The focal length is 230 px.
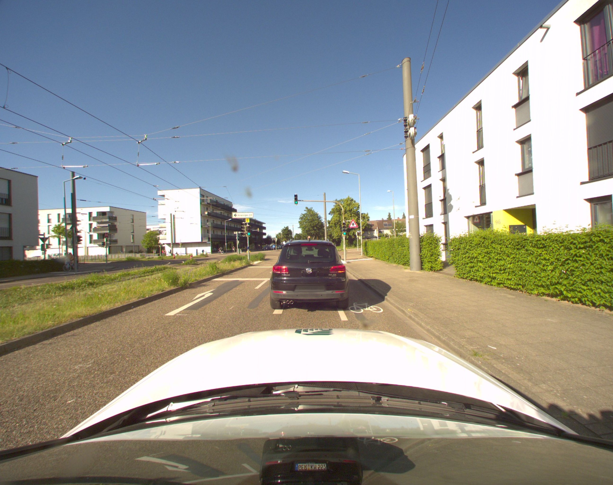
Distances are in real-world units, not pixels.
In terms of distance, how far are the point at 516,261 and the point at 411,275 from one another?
371 centimetres

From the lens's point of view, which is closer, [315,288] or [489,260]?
[315,288]

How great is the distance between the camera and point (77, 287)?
938 centimetres

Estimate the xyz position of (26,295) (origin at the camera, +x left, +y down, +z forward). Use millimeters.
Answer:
(9921, 1876, 8016)

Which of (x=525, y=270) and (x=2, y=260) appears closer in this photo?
(x=525, y=270)

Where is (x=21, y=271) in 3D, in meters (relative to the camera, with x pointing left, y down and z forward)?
(22.10, 2.31, 17.51)

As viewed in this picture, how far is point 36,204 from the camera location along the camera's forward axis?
21958 mm

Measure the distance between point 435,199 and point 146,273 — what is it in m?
19.1

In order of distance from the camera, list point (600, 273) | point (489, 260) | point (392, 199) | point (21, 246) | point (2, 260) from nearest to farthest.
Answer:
point (600, 273)
point (489, 260)
point (2, 260)
point (21, 246)
point (392, 199)

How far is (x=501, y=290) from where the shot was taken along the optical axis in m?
6.06

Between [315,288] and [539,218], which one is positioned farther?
[539,218]

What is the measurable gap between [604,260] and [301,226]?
6442cm

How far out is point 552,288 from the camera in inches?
202

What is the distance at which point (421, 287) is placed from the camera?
692 cm

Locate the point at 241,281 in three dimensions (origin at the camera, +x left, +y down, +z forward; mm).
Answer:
(2868, 1644, 9533)

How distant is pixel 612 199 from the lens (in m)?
6.61

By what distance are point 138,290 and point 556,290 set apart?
1055cm

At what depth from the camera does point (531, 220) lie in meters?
10.3

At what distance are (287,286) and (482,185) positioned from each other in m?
12.3

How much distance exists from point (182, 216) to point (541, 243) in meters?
64.0

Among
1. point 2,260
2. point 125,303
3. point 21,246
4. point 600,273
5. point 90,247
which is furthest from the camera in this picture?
point 90,247

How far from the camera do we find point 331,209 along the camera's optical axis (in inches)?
1998

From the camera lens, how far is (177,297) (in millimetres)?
6750
